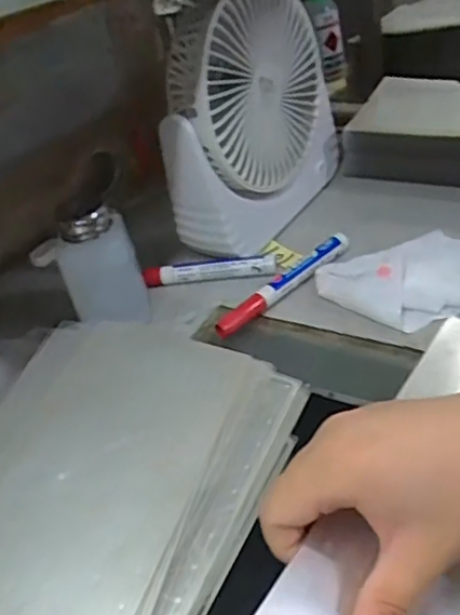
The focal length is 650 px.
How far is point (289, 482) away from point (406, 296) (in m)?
0.233

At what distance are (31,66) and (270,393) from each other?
9.29 inches

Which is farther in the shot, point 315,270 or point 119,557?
point 315,270

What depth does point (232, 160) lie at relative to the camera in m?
0.519

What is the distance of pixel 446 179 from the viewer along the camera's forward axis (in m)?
0.610

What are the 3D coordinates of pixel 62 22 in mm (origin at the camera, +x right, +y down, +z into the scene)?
(-84, -144, 335)

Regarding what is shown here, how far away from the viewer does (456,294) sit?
0.470 m

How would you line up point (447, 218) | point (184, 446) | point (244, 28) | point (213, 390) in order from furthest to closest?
point (447, 218) → point (244, 28) → point (213, 390) → point (184, 446)

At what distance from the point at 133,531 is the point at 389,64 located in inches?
26.75

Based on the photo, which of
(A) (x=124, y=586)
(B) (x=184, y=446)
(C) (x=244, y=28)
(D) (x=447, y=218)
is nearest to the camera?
(A) (x=124, y=586)

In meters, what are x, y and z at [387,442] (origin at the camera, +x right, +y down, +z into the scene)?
(0.067, 0.058, 0.273)

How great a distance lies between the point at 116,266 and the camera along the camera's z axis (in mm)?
500

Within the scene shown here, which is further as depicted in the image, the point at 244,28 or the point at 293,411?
the point at 244,28

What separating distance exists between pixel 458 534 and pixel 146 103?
564mm

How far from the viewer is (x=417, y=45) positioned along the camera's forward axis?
774 mm

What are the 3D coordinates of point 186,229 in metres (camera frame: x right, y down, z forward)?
(-0.037, -0.066, 0.559)

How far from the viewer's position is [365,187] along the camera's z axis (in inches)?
25.30

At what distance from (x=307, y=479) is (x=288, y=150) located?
14.52 inches

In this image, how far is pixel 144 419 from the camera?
0.396m

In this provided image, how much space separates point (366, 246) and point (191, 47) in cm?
22.6

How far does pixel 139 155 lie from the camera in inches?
28.04

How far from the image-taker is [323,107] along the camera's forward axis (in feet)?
2.026

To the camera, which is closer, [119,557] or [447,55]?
[119,557]
